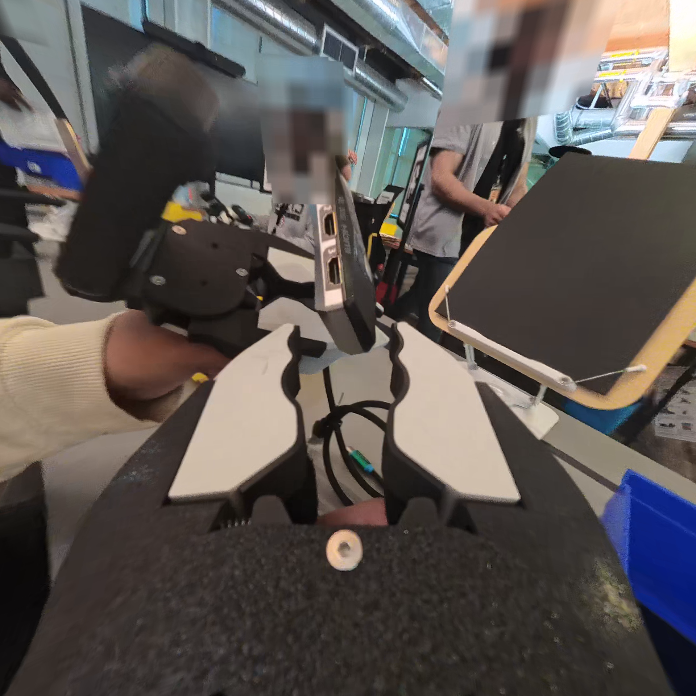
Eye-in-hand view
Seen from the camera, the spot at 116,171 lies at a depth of 101 millimeters.
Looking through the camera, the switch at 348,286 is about 115 millimeters away.
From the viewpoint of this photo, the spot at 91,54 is 2530 millimeters away.
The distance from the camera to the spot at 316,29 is 3972 millimeters.
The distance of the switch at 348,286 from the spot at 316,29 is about 5795 millimeters.
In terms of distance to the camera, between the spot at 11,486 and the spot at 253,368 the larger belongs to the spot at 11,486.
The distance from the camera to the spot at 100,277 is 137 millimeters.
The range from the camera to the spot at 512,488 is 63 millimeters.
